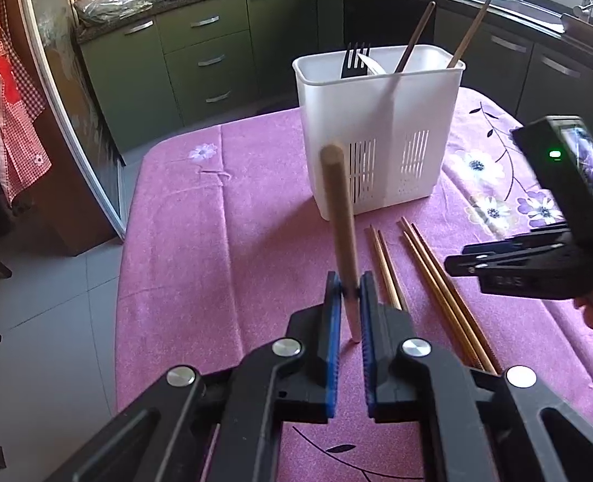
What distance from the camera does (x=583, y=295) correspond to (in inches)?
5.25

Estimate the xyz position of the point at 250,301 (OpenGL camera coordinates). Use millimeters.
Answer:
(-42, -55, -301)

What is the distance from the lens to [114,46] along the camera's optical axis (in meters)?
1.243

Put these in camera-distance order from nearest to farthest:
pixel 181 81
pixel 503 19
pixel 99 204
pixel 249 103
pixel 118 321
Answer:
1. pixel 118 321
2. pixel 503 19
3. pixel 99 204
4. pixel 181 81
5. pixel 249 103

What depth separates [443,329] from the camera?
0.847 ft

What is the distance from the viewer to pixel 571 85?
58.6 centimetres

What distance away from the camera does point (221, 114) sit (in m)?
1.803

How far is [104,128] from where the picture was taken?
1541 millimetres

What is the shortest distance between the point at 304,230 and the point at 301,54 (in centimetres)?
174.1

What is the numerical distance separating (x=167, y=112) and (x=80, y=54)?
604mm

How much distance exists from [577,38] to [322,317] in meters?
1.028

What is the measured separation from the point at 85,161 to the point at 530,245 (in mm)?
1311

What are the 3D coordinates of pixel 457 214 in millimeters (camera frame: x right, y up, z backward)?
(174, 27, -334)

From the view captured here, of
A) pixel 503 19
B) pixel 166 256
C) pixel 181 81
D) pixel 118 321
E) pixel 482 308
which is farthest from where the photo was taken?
pixel 181 81

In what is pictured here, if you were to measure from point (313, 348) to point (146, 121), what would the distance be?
6.126ft

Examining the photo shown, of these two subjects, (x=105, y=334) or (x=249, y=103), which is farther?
(x=249, y=103)

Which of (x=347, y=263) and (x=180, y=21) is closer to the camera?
(x=347, y=263)

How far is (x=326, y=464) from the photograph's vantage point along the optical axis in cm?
20.5

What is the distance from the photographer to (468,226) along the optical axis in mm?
322

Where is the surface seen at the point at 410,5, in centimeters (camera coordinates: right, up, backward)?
(39.8, 86.8, -97.0)

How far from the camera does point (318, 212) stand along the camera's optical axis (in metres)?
0.360

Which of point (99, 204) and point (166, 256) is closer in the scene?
point (166, 256)

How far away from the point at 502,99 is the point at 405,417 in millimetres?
1097
